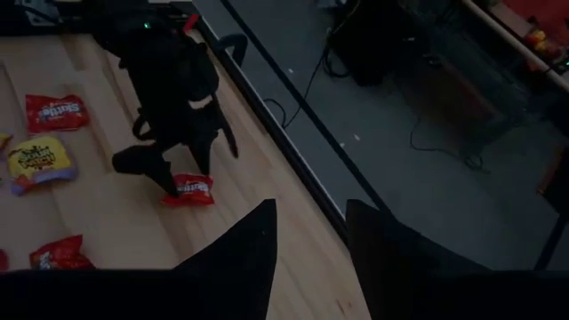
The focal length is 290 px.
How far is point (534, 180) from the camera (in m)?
2.789
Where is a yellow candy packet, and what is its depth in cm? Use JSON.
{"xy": [40, 164], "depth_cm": 41.1}
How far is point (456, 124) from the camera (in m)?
2.699
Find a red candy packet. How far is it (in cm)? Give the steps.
Position in the image: (194, 185)
Endpoints: (186, 175), (188, 205)
Span in pixels = sqrt((188 - 186)^2 + (205 - 175)^2) = 30 px
Real span: about 5.3 cm
Depth = focal length * real span / span in pixels = 290 * 5.3 / 30 = 51.2 cm
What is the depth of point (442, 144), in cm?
248.3
